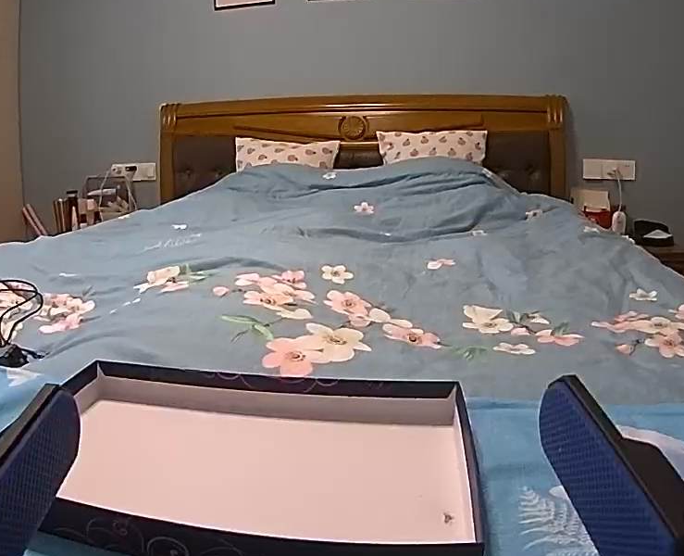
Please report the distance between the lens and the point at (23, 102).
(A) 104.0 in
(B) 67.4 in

A

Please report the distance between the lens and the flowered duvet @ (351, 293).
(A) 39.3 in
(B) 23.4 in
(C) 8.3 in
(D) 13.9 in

A

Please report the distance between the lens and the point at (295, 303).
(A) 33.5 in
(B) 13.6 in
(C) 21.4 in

A

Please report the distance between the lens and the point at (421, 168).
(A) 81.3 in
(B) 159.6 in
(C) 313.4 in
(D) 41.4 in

A

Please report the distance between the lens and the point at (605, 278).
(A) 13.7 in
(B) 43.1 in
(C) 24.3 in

B

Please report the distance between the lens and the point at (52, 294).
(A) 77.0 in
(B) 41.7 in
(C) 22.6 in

B

